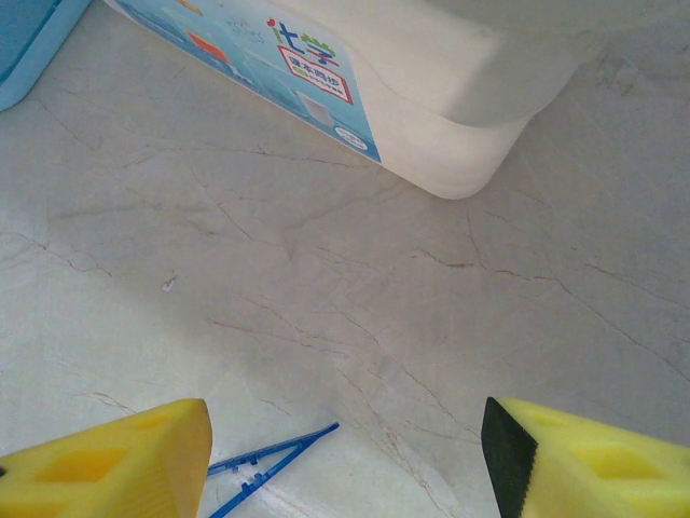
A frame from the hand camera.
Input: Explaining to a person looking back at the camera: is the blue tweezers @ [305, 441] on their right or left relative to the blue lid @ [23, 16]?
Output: Left
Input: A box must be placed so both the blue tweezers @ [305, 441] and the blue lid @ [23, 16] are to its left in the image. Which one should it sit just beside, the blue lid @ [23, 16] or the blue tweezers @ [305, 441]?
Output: The blue tweezers
